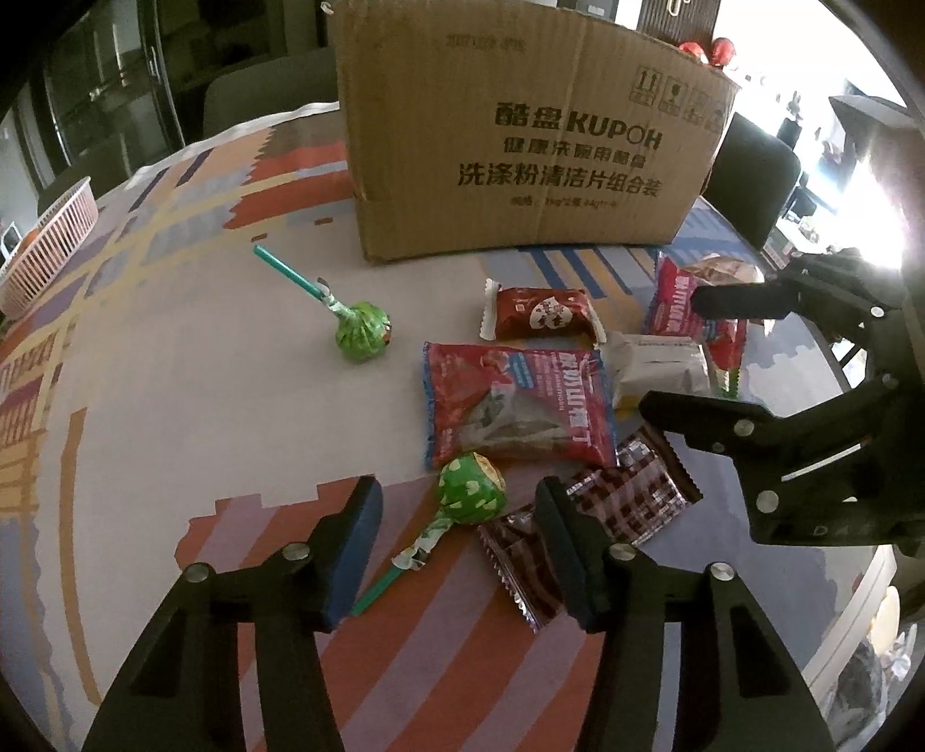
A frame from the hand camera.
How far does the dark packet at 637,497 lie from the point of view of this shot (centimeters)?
13 centimeters
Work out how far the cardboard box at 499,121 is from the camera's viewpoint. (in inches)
5 inches
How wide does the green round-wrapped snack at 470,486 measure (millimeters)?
23 millimeters
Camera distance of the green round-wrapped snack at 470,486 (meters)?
0.11 meters
